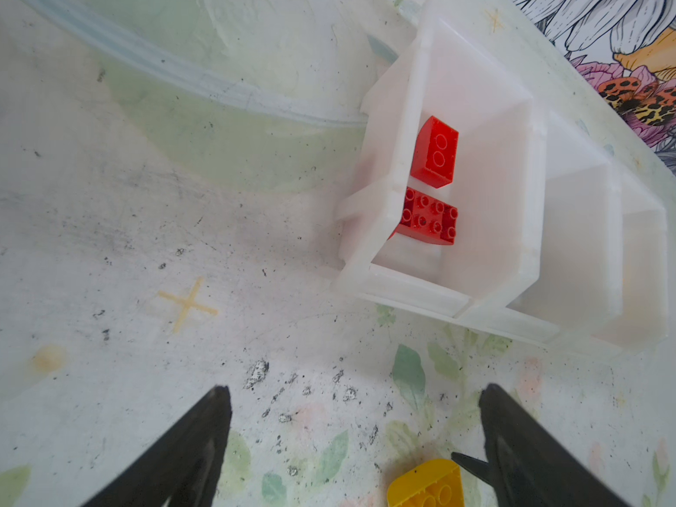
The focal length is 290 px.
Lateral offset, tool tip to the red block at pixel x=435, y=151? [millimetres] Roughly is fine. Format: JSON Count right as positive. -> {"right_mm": 70}
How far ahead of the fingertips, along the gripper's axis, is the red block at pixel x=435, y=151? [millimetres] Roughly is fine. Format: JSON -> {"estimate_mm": 194}
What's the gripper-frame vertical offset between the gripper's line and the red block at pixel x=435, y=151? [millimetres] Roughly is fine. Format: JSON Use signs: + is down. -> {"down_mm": -37}
